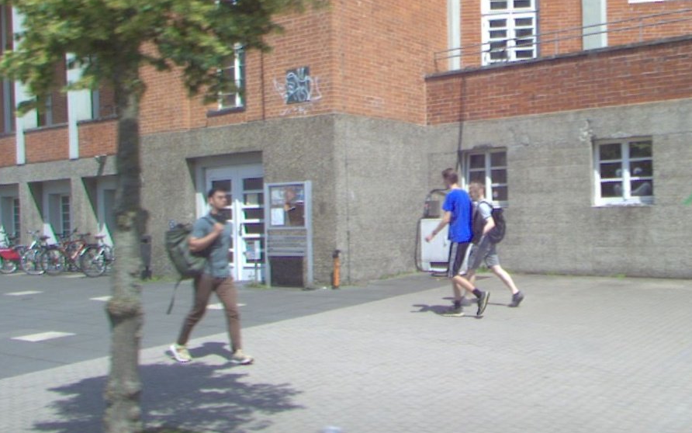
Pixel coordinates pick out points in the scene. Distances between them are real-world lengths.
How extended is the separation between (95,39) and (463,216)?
6.25 metres

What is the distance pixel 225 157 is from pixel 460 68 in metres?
5.47

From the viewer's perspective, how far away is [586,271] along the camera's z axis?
1383 centimetres

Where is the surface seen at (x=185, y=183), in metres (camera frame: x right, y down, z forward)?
(-3.37, -0.68, 16.82)

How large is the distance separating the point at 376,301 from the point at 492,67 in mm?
5973

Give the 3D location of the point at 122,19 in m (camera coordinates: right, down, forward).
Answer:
(-1.12, -0.97, 4.07)

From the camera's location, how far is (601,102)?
13595 mm

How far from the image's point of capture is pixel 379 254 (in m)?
14.9

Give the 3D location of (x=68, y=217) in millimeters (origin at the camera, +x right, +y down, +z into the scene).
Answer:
(-8787, 52, 25792)

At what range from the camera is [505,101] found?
48.9 ft

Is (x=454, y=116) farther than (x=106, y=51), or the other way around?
(x=454, y=116)

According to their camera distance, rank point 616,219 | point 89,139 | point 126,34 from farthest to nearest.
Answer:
point 89,139 > point 616,219 > point 126,34

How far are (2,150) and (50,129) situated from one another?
2.89 m

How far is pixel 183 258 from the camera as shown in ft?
24.8

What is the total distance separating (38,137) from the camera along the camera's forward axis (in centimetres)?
2474

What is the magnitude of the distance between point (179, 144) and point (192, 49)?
1234cm

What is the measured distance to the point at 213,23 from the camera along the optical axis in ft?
14.4

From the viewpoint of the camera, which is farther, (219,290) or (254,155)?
(254,155)

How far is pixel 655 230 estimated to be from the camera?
12.9 m

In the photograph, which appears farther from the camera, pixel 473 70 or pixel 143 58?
pixel 473 70

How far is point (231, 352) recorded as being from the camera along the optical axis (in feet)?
26.6

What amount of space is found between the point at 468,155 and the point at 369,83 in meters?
2.70

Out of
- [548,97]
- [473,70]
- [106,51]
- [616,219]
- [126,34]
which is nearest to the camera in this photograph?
[126,34]
